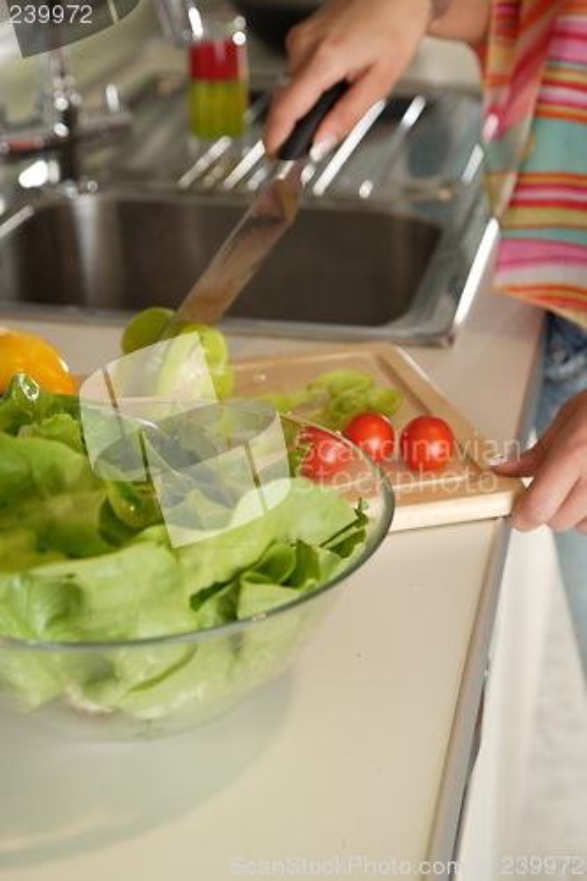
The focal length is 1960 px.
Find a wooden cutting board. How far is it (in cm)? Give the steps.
Position in the image: (418, 399)
Endpoints: (235, 360), (506, 511)
Apparent span = √((506 − 235)² + (511 − 360)²) = 310 px
True span ≈ 19.5 cm
Distance = focal length × true span ÷ apparent span = 1960 × 19.5 ÷ 310 = 123.3 cm
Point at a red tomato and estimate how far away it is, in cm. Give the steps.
Position in the image: (427, 443)
Endpoints: (415, 469), (438, 416)
Apparent span = √((438 − 415)² + (469 − 416)²) = 58 px
True span ≈ 3.6 cm
Distance = focal length × true span ÷ apparent span = 1960 × 3.6 ÷ 58 = 121.7 cm
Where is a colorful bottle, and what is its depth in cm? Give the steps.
Position in the image: (219, 80)
Endpoints: (215, 140), (222, 16)
Apparent span = √((222 − 215)² + (140 − 16)²) = 124 px
True span ≈ 11.4 cm
Distance = focal length × true span ÷ apparent span = 1960 × 11.4 ÷ 124 = 180.2 cm
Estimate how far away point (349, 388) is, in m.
1.290
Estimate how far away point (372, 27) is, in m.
1.387
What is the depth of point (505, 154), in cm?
145.3
